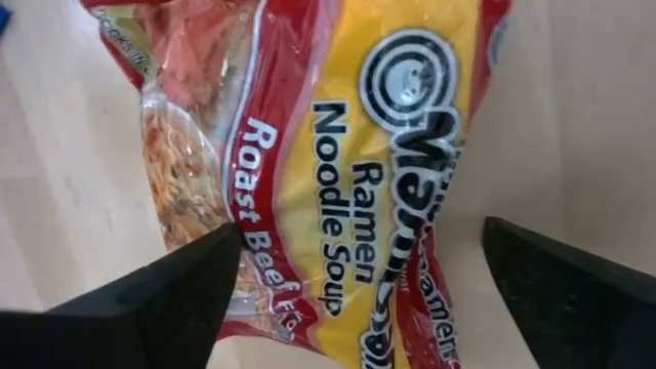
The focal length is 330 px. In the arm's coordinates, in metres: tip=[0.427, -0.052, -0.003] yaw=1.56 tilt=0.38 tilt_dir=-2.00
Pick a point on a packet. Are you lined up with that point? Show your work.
Packet: at (338, 145)
Going straight down, the gripper lands at: (360, 242)
Error right in the picture ~ 0.000 m
Error up in the picture ~ 0.034 m
Picture right, in the arm's axes = (cos(yaw), sin(yaw)) = (cos(1.56), sin(1.56)) = (0.011, 1.000)
Picture up, in the arm's axes = (-sin(yaw), cos(yaw)) = (-1.000, 0.011)
Move = error right * picture right + error up * picture up = 0.000 * (0.011, 1.000) + 0.034 * (-1.000, 0.011) = (-0.034, 0.000) m
Target = tip + move = (0.427, -0.052) + (-0.034, 0.000) = (0.393, -0.052) m
Distance to move = sqrt((-0.034)**2 + 0.000**2) = 0.034 m
Lined up (within 0.02 m)? 0.034 >= 0.02, so no
